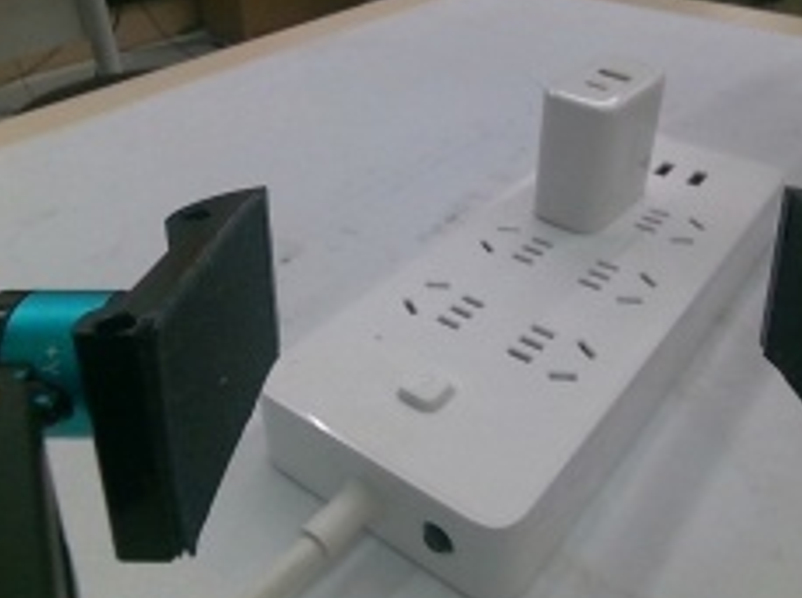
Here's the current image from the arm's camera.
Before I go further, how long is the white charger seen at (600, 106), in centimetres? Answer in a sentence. In the real world, the longest dimension of the white charger seen at (600, 106) is about 6.2 centimetres.
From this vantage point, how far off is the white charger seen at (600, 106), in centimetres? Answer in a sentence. The range from the camera to the white charger seen at (600, 106) is 24.6 centimetres.
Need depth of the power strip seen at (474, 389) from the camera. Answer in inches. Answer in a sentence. The distance between the lens and the power strip seen at (474, 389) is 8.1 inches.
